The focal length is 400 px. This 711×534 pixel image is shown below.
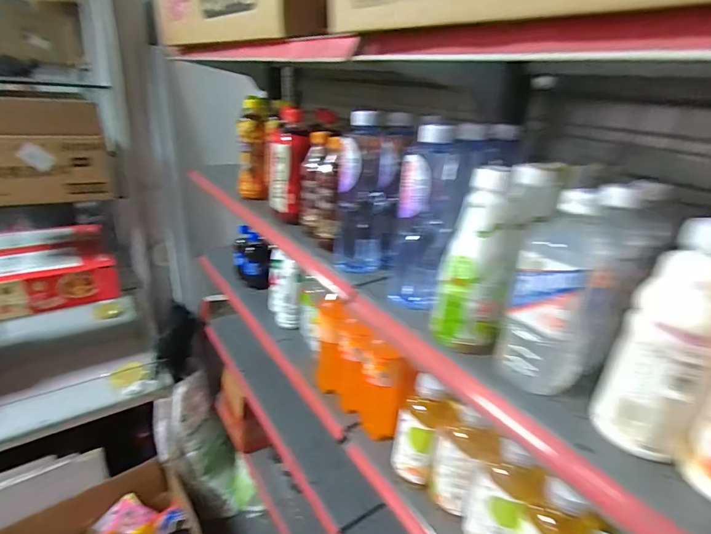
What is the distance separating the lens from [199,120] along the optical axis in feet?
4.644

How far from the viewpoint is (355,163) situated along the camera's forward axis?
570 millimetres

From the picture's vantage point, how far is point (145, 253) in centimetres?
145.5

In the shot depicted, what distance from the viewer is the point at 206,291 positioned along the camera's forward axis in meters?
1.568

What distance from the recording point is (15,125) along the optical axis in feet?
3.428

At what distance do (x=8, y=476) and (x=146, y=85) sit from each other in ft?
4.325

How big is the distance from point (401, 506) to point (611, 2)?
2.092 feet

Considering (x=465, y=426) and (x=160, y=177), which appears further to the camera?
(x=160, y=177)

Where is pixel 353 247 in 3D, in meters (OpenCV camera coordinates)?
(-0.003, -0.030, 0.616)

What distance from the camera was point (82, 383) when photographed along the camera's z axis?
1370 millimetres

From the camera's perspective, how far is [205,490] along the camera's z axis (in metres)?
1.496

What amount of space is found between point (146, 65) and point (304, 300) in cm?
102.3

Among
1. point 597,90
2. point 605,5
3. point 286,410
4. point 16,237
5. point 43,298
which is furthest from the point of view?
point 16,237

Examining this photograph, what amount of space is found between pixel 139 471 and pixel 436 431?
4.619 ft

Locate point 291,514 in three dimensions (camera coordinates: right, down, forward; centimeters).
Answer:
(-18.6, 72.4, 118.4)

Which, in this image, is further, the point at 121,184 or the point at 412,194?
the point at 121,184

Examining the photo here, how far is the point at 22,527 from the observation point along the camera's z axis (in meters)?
1.301

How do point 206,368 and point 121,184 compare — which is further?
point 206,368

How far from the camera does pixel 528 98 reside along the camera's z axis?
0.627 meters

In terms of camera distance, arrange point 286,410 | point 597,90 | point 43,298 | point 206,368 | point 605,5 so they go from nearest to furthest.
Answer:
point 605,5 → point 597,90 → point 286,410 → point 43,298 → point 206,368

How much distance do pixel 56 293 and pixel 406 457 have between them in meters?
1.216

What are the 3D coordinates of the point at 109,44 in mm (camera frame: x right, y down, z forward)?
(-737, -666, 1211)

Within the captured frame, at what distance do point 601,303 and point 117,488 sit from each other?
170.3 centimetres
